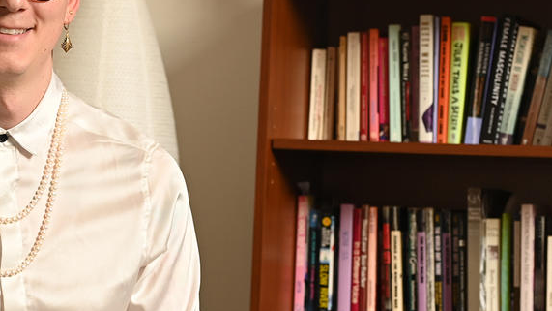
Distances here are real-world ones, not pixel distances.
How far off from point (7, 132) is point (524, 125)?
1180 millimetres

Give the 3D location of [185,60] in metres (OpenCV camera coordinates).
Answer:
(-0.21, -0.22, 2.64)

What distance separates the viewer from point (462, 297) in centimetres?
230

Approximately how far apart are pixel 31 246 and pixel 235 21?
50.6 inches

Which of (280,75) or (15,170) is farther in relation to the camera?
(280,75)

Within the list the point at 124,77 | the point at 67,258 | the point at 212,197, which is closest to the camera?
the point at 67,258

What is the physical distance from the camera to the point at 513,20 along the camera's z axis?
90.0 inches

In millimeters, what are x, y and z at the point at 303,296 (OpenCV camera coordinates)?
(54, 284, 2327)

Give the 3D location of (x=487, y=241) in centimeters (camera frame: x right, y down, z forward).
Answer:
(41, 17, 229)

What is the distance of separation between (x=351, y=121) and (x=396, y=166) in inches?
9.4

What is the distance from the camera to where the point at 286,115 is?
2.26m

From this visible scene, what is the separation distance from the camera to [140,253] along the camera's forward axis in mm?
1484

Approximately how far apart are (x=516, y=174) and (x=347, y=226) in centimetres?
39

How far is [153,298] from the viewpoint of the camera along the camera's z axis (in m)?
1.49

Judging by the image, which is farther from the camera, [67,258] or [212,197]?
[212,197]

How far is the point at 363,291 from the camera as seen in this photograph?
7.64 ft

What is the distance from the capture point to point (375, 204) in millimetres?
2519

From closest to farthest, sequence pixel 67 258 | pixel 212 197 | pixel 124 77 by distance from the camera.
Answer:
pixel 67 258 → pixel 124 77 → pixel 212 197

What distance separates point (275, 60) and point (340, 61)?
0.71 feet

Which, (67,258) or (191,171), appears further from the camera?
(191,171)

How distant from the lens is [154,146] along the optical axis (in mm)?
1541

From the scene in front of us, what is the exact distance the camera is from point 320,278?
2.34 metres

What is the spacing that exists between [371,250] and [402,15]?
0.54 m
